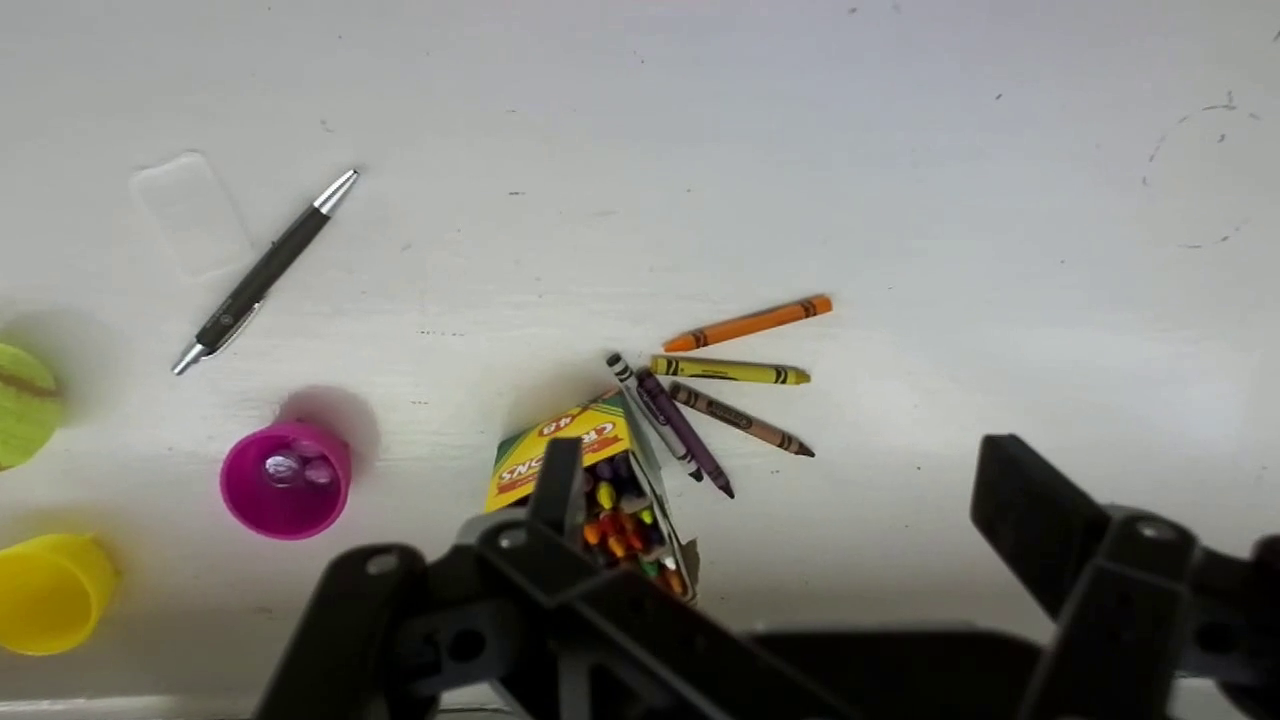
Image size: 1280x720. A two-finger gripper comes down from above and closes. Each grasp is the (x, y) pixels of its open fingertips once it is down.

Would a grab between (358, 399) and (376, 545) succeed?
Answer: No

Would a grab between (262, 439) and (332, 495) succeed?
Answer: No

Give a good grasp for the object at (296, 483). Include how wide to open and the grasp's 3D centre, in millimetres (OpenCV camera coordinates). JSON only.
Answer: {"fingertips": [[235, 415], [369, 505]], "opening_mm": 80, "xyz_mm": [-177, 50, 383]}

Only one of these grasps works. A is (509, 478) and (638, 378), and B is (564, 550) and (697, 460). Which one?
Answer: B

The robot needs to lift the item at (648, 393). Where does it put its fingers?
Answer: [[553, 472], [712, 497]]

